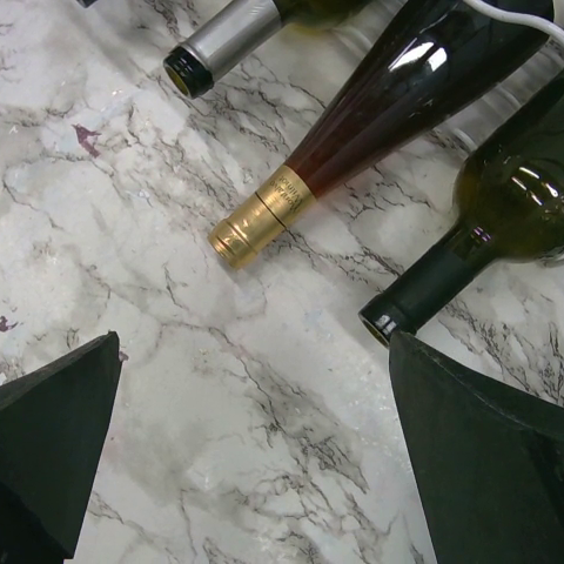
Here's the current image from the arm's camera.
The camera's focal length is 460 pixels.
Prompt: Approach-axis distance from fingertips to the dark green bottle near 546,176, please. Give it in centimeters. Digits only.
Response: 10.7

